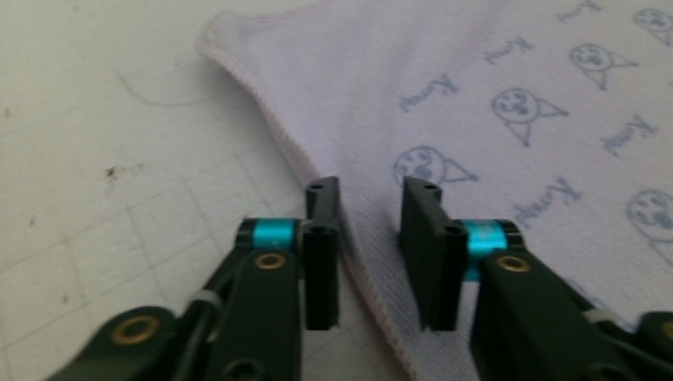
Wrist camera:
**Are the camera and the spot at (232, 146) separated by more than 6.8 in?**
nope

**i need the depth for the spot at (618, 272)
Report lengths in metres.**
approx. 0.108 m

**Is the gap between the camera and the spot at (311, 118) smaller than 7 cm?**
nope

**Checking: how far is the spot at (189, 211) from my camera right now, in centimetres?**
approx. 11.5 cm

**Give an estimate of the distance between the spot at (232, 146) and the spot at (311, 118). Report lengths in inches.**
approx. 1.3 in

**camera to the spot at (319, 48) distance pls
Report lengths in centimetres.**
approx. 16.1 cm

